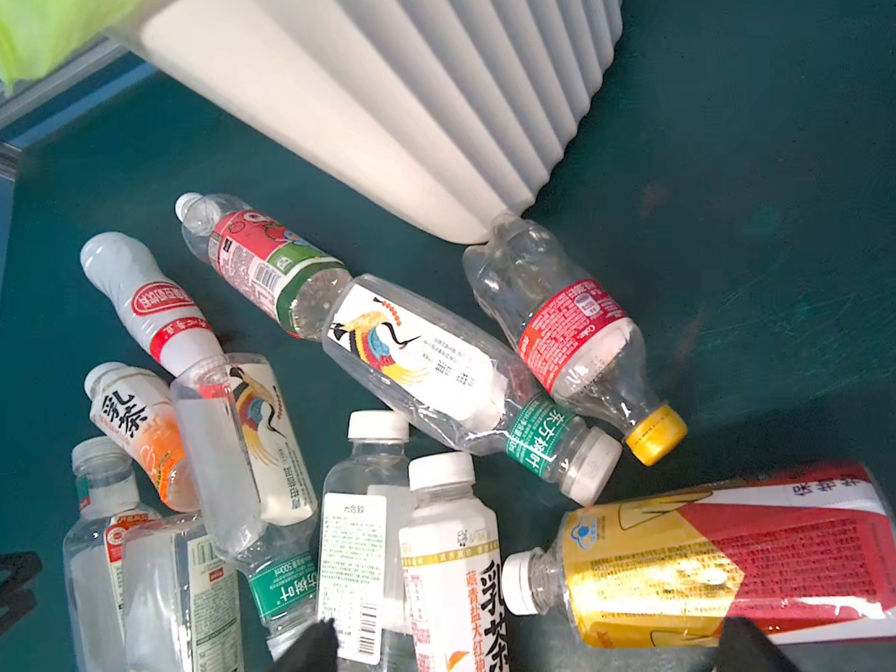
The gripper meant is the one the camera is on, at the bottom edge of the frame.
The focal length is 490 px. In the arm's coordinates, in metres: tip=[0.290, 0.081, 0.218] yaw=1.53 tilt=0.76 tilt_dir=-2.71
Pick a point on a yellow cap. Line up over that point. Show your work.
Yellow cap: at (656, 436)
Going straight down, the gripper lands at: (637, 544)
Gap right in the image ≈ 0.009 m
Gap up in the image ≈ 0.047 m
Image right, in the arm's axes = (cos(yaw), sin(yaw)) = (cos(1.53), sin(1.53)) = (0.041, 0.999)
Image up, in the arm's axes = (-sin(yaw), cos(yaw)) = (-0.999, 0.041)
Move = gap right × image right + gap up × image up = 0.009 × (0.041, 0.999) + 0.047 × (-0.999, 0.041) = (-0.047, 0.011) m
Goal = tip + move = (0.290, 0.081) + (-0.047, 0.011) = (0.243, 0.092) m
Length of the move = √((-0.047)² + 0.011²) = 0.048 m
Lined up before moving (within 0.02 m)? 0.048 ≥ 0.02, so no
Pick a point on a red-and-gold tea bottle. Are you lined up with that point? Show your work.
Red-and-gold tea bottle: at (723, 563)
Going straight down, the gripper lands at: (637, 544)
Gap right in the image ≈ 0.036 m
Gap up in the image ≈ -0.005 m
Image right, in the arm's axes = (cos(yaw), sin(yaw)) = (cos(1.53), sin(1.53)) = (0.041, 0.999)
Image up, in the arm's axes = (-sin(yaw), cos(yaw)) = (-0.999, 0.041)
Move = gap right × image right + gap up × image up = 0.036 × (0.041, 0.999) + (-0.005) × (-0.999, 0.041) = (0.006, 0.036) m
Goal = tip + move = (0.290, 0.081) + (0.006, 0.036) = (0.296, 0.117) m
Length of the move = √(0.006² + 0.036²) = 0.036 m
Lined up (within 0.02 m)? 0.036 ≥ 0.02, so no
